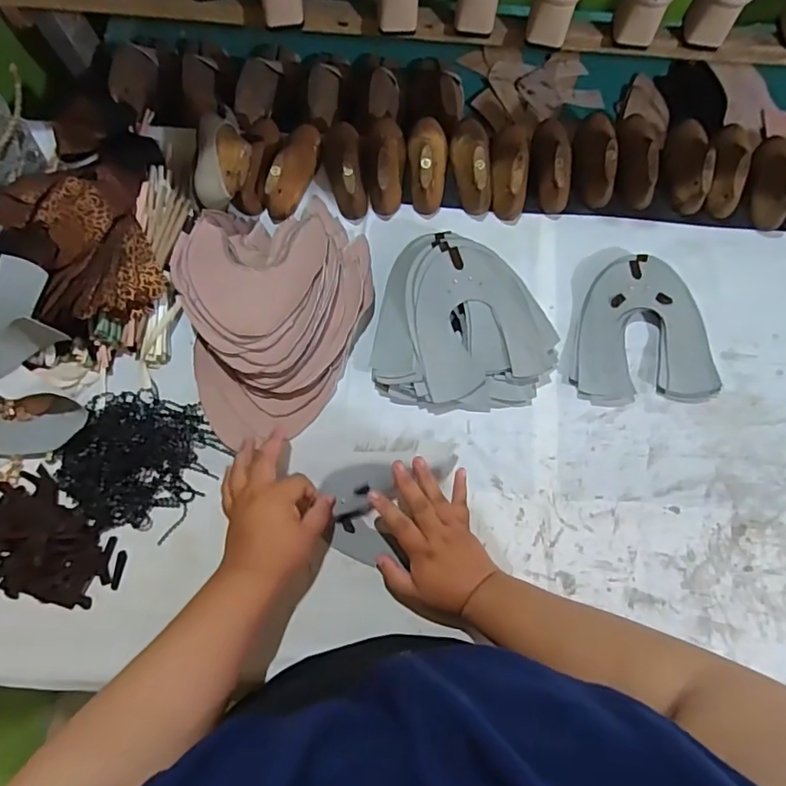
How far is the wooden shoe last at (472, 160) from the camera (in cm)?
67.6
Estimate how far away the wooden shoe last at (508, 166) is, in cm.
67.4
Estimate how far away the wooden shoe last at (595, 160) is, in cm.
67.4
